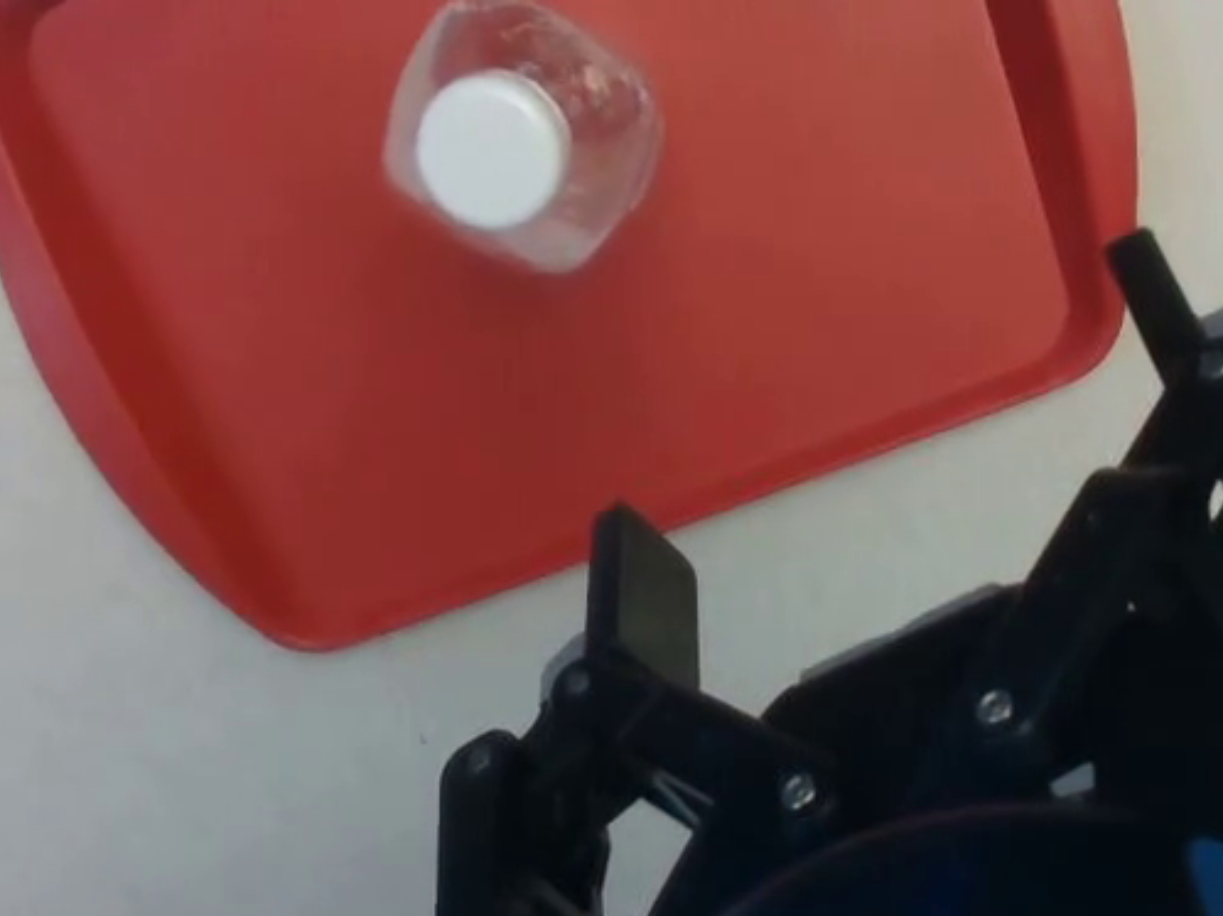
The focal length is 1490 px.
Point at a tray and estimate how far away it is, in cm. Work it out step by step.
Pixel: (843, 271)
Endpoints: (20, 325), (1118, 325)
Span in pixels = 1118 - 20 = 1098 px
Real span: about 39.3 cm
Depth = focal length * real span / span in pixels = 1490 * 39.3 / 1098 = 53.3 cm
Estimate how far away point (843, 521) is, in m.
0.587
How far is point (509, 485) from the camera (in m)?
0.581
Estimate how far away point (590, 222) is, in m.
0.375
